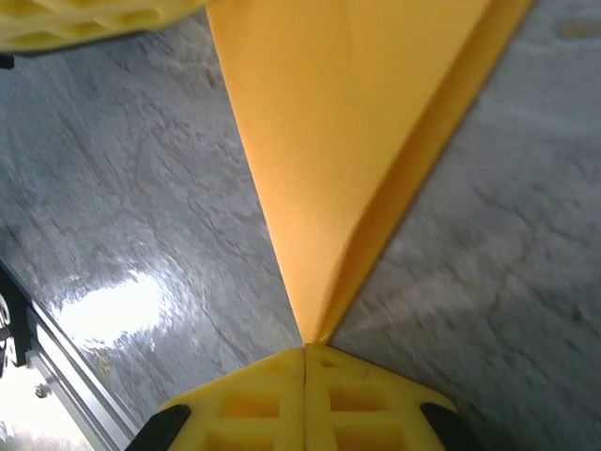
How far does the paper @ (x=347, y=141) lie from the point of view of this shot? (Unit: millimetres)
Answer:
Somewhere near 71 millimetres.
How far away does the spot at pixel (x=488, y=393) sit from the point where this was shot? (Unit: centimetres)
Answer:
Roughly 6.9 centimetres.
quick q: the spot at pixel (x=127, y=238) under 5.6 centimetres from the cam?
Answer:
No.
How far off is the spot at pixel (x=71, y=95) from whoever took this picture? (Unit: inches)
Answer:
Depth: 5.5 inches.
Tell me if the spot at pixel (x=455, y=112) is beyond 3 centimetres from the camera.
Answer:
Yes.
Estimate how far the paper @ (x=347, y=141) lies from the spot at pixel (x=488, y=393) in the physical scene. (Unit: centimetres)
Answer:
Somewhere around 5.5 centimetres.
